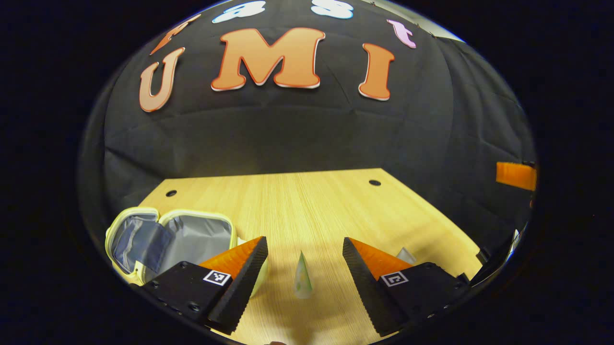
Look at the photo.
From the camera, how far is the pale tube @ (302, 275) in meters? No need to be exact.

About 0.23 metres.

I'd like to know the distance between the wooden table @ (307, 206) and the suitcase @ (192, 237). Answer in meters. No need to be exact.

I get 0.35 metres.

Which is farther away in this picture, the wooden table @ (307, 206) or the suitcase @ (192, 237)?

It's the wooden table.

